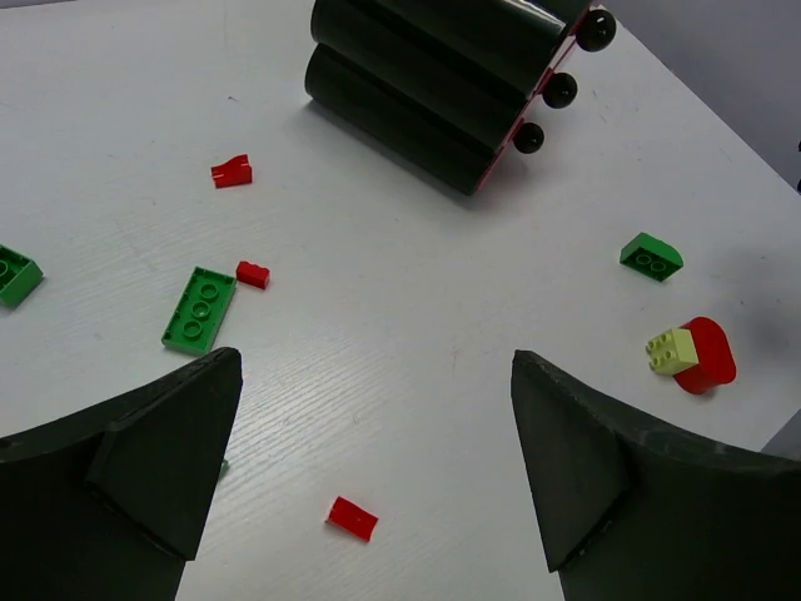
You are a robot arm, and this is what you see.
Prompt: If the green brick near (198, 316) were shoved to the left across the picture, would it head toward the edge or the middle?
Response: the edge

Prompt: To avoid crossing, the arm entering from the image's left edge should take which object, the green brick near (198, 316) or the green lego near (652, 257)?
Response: the green brick

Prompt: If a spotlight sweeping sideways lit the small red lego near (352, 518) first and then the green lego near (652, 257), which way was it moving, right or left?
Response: right

